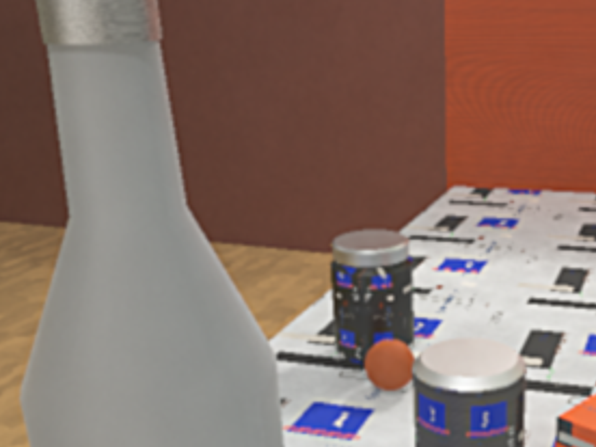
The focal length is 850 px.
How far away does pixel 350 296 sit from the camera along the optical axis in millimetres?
682

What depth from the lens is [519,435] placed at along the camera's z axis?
375 millimetres

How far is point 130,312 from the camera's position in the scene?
0.237 meters

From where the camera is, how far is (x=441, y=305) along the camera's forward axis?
817mm

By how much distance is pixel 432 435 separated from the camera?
0.374 meters

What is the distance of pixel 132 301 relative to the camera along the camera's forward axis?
23.8cm

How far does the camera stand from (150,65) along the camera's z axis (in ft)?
0.781

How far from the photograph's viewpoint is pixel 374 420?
1.984ft
